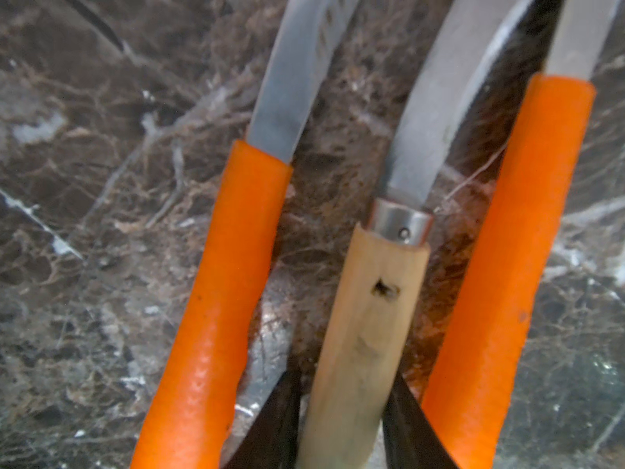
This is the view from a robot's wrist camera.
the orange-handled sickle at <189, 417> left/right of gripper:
left
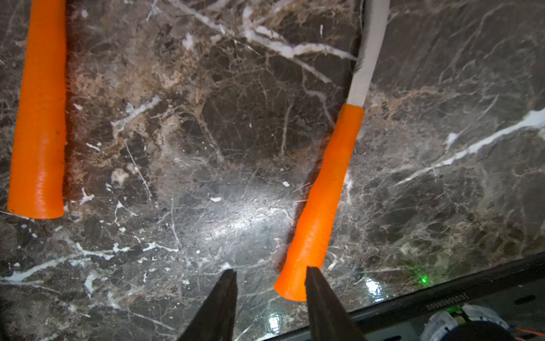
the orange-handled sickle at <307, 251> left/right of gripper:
right
